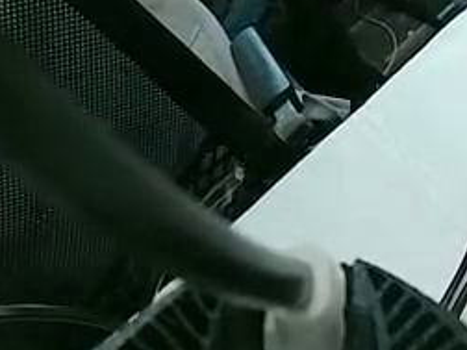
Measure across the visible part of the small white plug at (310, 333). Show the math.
Real span: about 1.2 cm
Edges: (264, 333), (343, 333)
Span in pixels = 343 - 264 = 79 px
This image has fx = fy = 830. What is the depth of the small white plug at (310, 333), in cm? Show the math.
Distance from the camera = focal length * real span / span in pixels = 830 * 1.2 / 79 = 12.6 cm
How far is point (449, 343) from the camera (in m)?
0.110
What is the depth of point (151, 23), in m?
0.633
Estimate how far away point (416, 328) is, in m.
0.114
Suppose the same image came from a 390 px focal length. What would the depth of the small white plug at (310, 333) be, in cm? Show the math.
Distance from the camera = focal length * real span / span in pixels = 390 * 1.2 / 79 = 5.9 cm
